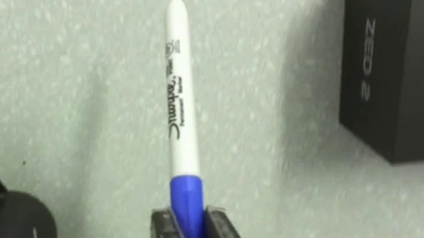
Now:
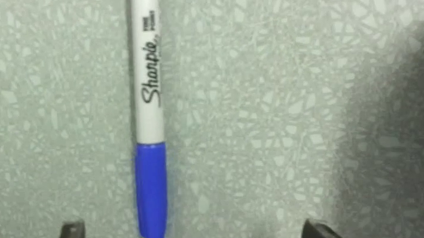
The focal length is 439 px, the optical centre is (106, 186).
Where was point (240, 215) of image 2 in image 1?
[230, 120]
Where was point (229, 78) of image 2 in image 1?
[218, 32]
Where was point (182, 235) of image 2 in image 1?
hidden
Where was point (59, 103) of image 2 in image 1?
[103, 60]
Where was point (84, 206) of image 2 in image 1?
[124, 130]
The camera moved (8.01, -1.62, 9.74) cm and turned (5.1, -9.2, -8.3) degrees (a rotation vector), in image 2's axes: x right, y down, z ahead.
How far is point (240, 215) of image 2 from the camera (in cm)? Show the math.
Same point in image 1: (230, 120)
Lens distortion: small
With the camera's turn undone = (230, 120) rotated by (-5.1, 9.2, 8.3) degrees = (315, 181)
Disparity in x = 315 - 240 = 75 px
Pixels from centre = 315 - 106 = 209 px
Depth = (focal length * move right - pixels from centre * move ahead) / disparity = (439 * 8.01 - 209 * 9.74) / 75 = (3516.39 - 2035.66) / 75 = 1480.73 / 75 = 19.7 cm
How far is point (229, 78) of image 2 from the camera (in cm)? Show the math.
Same point in image 1: (218, 32)
Lens distortion: small
With the camera's turn undone = (218, 32) rotated by (-5.1, 9.2, 8.3) degrees = (312, 90)
Disparity in x = 312 - 229 = 83 px
Pixels from centre = 312 - 106 = 206 px
Depth = (focal length * move right - pixels from centre * move ahead) / disparity = (439 * 8.01 - 206 * 9.74) / 83 = (3516.39 - 2006.44) / 83 = 1509.95 / 83 = 18.2 cm
